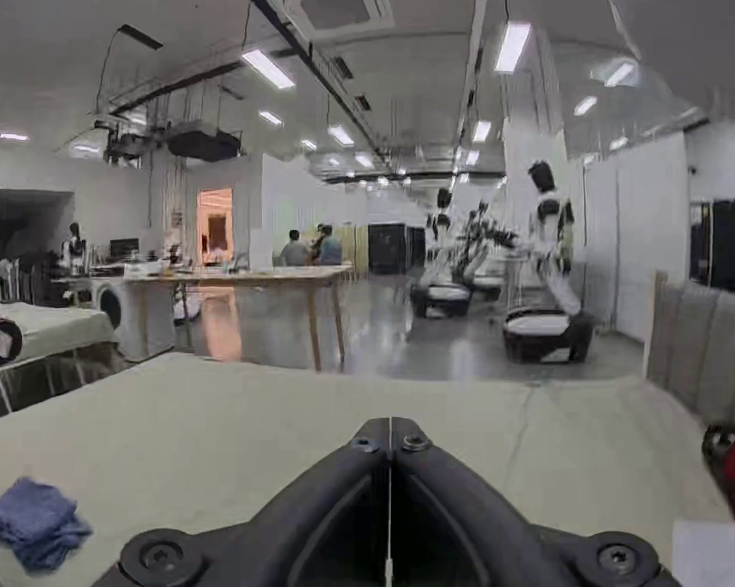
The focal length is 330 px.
Operator: Tell me how far into the scene point x=555, y=100 sits, measured from the camera.
Robot: 15.5 feet
Operator: please estimate depth for point x=232, y=165
Robot: 23.0 feet
Operator: Camera distance of point x=590, y=180?
Robot: 10.1 feet
Operator: Give me the direct distance from point x=462, y=245 to point x=258, y=258.
Robot: 8.0 feet
Operator: Say the depth of point x=524, y=132.
Robot: 16.6 feet
Operator: Check: point x=258, y=258 nearer than 10 feet to camera?
Robot: Yes
